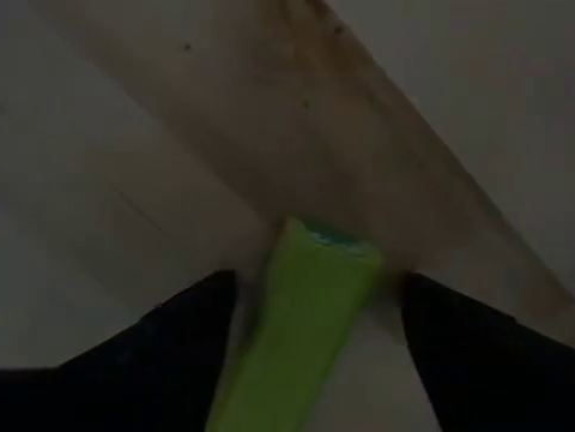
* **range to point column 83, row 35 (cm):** 7.8
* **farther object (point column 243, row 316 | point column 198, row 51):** point column 243, row 316
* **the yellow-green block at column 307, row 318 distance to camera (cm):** 8.6
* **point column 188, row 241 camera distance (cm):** 9.5
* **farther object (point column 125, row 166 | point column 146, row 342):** point column 125, row 166
